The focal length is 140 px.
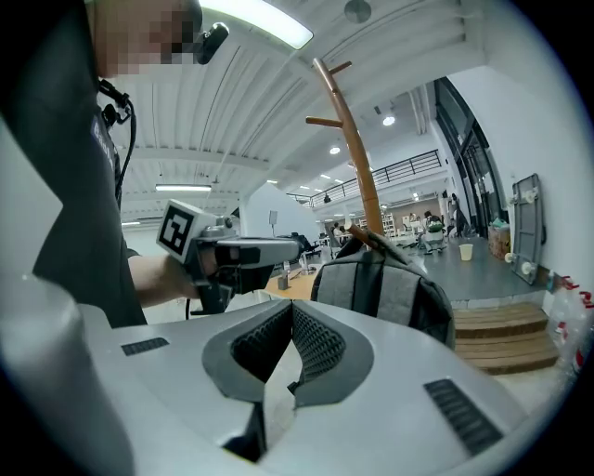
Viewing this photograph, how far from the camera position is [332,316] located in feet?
0.254

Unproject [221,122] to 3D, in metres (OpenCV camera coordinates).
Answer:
(-1.044, -1.555, 1.466)

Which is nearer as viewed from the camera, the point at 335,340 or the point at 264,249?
the point at 335,340

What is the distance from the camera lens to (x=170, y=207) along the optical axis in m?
0.141

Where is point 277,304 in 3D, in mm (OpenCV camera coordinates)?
(-14, 50, 96)

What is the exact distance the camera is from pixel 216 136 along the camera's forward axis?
1.694 m

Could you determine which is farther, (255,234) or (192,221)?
(255,234)

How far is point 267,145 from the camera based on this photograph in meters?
2.230

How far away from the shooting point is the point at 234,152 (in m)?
2.201

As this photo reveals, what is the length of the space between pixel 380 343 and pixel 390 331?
0.042 ft

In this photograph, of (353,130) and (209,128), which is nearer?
(353,130)

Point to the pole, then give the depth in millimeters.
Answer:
(360, 166), 271 millimeters

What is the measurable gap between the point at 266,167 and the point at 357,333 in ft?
10.283

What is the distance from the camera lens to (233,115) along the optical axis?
1.423 meters

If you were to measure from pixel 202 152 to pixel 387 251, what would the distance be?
2826 mm

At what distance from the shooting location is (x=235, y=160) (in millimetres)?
2300

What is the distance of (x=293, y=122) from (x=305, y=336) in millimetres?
2454

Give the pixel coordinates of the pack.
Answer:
(390, 289)

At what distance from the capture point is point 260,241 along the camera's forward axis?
167 millimetres
